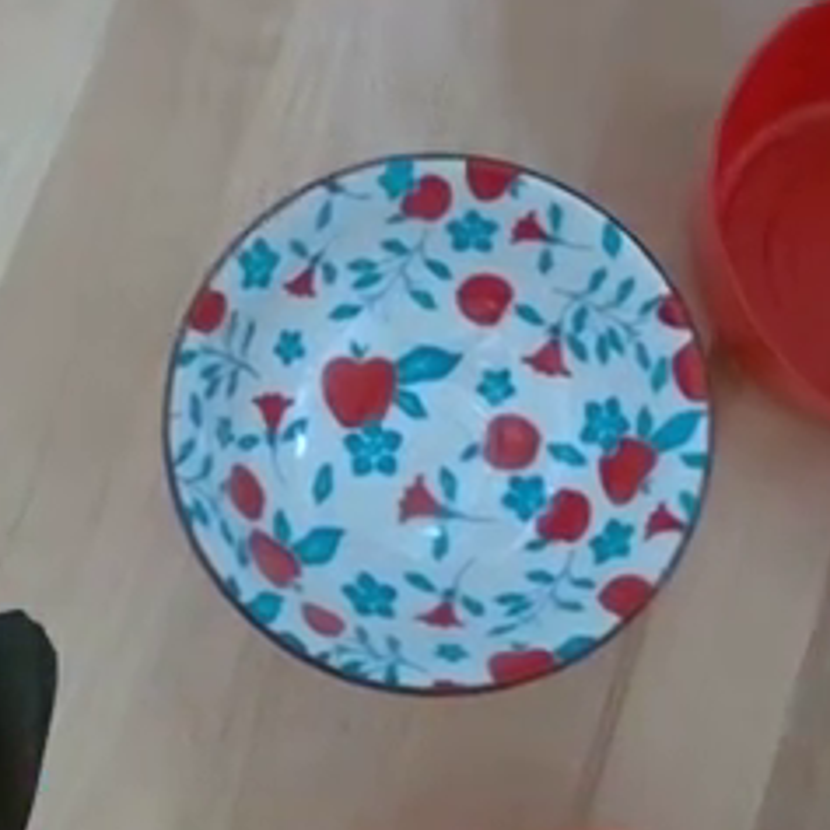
The floral bowl @ (443, 407) is how far from the camera, in mm? Number only.
Answer:
293
need width of the floral bowl @ (443, 407)
Report lengths in mm. Number only.
Answer:
119
